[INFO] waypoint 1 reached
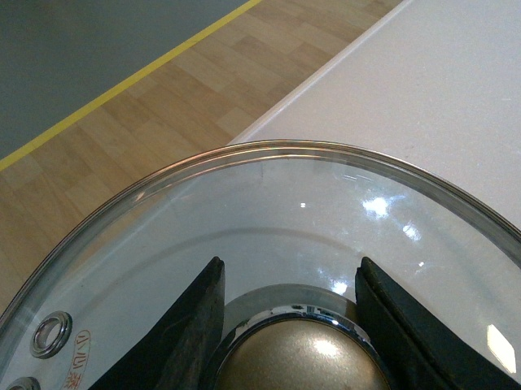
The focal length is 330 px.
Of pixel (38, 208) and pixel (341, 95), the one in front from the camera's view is pixel (341, 95).
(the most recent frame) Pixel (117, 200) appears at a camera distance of 16 cm.
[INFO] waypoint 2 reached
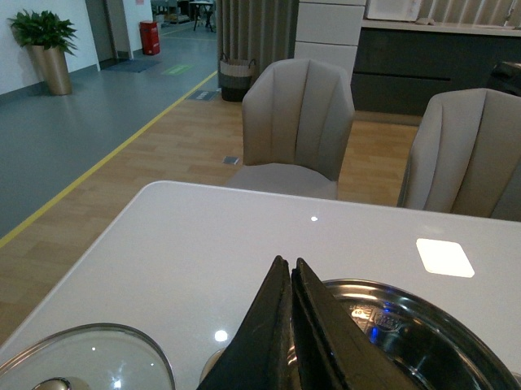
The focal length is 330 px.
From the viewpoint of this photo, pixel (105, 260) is 57 cm away.
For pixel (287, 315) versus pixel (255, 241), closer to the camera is pixel (287, 315).
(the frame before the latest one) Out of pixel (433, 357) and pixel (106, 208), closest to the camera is pixel (433, 357).
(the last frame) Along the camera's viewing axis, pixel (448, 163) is 106 cm out.
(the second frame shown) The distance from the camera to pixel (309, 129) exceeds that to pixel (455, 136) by 30 cm.
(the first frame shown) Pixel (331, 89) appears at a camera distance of 26 cm.
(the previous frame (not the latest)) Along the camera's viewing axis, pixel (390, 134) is 23 cm out.
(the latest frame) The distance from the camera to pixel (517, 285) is 55 cm.
